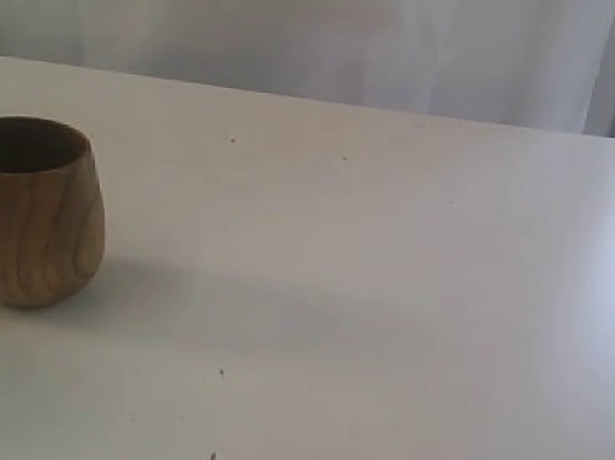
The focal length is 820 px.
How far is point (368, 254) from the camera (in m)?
0.514
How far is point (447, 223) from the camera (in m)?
0.564
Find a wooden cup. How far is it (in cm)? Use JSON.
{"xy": [20, 188], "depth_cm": 36.8}
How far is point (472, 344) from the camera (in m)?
0.450
